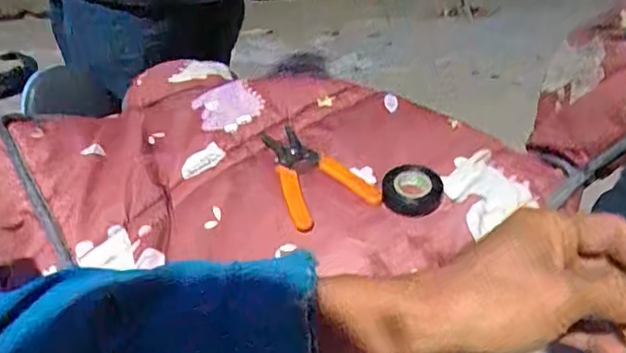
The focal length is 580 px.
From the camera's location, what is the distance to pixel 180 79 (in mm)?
854

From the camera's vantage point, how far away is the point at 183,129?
0.755 meters

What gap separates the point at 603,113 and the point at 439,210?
20.4 centimetres

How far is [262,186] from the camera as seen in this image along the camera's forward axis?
2.105 feet

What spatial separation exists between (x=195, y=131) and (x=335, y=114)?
0.593ft

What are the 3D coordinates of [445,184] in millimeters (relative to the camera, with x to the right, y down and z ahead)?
(147, 8, 641)

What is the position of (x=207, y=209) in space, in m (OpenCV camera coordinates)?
(-0.119, 0.037, 0.653)

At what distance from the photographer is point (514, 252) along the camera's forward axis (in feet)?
0.987

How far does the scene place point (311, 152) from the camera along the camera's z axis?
0.668m

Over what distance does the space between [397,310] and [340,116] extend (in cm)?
46.1

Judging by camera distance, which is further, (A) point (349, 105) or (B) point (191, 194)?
(A) point (349, 105)

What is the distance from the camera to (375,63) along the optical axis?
2.804 metres

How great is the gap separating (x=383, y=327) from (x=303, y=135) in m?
0.435

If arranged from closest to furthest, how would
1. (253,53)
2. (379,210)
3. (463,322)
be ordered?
(463,322) → (379,210) → (253,53)

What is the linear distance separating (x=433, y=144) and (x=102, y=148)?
40.9 cm

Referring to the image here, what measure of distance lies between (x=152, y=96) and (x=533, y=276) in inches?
26.52

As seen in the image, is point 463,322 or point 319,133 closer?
point 463,322

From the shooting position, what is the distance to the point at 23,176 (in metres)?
0.695

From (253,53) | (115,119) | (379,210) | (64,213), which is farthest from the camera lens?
(253,53)

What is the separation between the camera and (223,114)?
2.455 feet

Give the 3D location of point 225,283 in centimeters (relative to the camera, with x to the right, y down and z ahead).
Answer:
(-4.5, 5.5, 30.0)

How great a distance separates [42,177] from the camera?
687 mm

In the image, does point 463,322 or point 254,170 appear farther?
point 254,170
